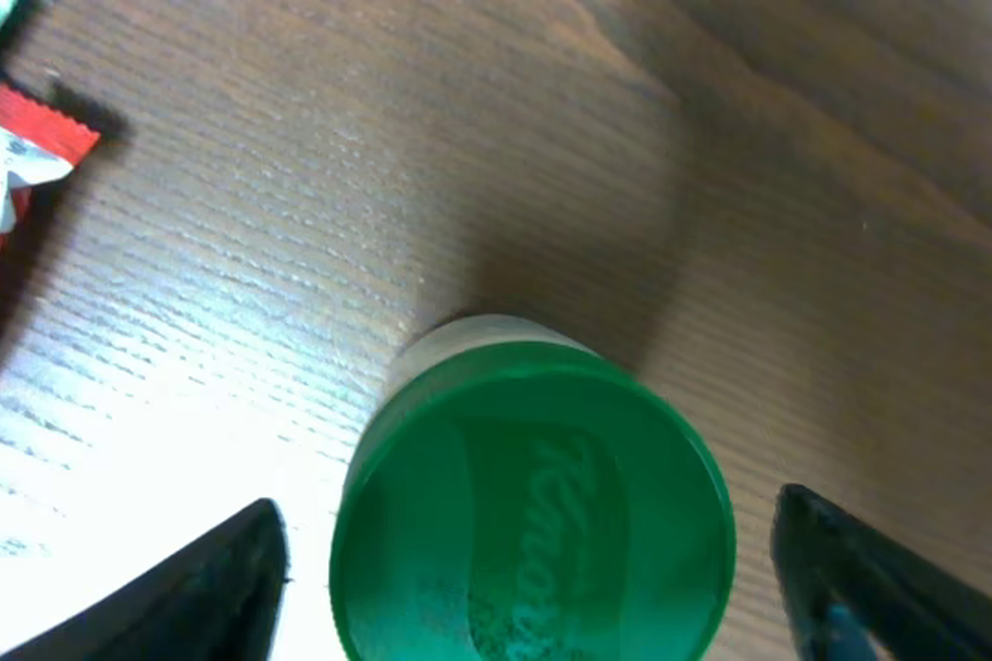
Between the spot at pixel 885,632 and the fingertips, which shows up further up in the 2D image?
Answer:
The fingertips.
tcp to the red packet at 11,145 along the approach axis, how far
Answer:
0.067 m.
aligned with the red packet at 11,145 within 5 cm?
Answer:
No.
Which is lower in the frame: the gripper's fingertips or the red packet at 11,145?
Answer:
The gripper's fingertips.
